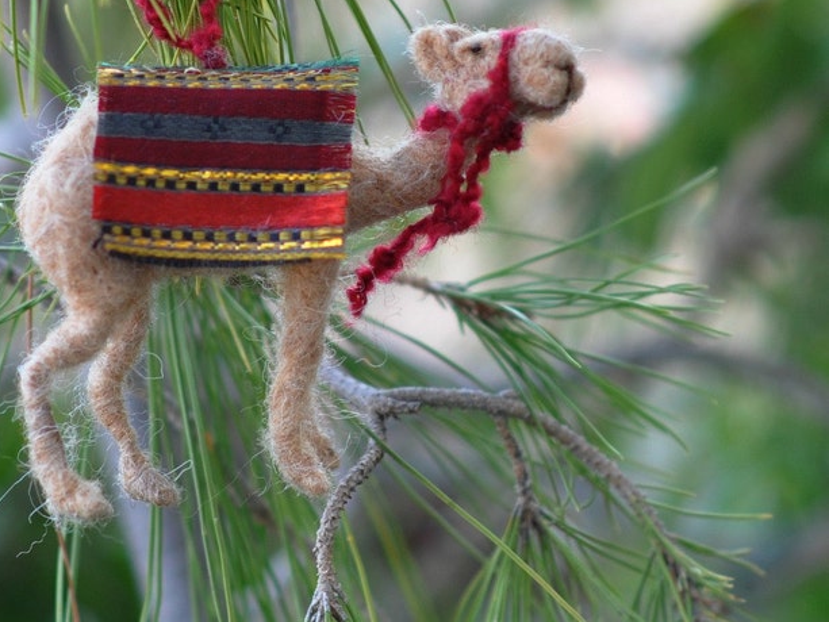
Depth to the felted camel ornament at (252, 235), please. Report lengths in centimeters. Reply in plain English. The felted camel ornament at (252, 235) lies at roughly 31.6 cm from the camera.
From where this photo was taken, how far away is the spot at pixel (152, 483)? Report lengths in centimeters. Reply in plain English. The estimated depth of the spot at pixel (152, 483) from the camera is 32.4 cm.
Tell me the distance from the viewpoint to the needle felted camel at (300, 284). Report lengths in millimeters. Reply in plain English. The needle felted camel at (300, 284) has a depth from the camera of 323 mm.
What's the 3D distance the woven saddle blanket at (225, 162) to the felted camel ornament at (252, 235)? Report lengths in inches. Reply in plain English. The estimated distance from the felted camel ornament at (252, 235) to the woven saddle blanket at (225, 162) is 0.6 in.
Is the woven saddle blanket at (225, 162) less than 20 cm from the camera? no
